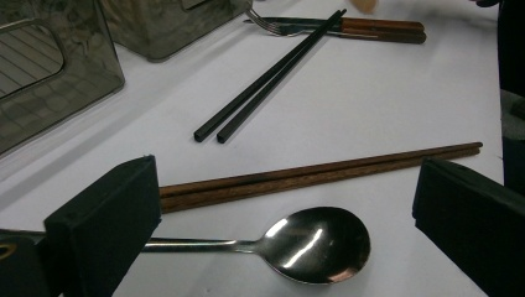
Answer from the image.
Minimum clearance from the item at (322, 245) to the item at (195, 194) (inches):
0.6
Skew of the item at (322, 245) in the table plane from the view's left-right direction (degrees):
1
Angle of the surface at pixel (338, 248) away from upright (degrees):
85
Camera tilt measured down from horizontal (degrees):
50
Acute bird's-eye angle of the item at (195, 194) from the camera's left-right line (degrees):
14
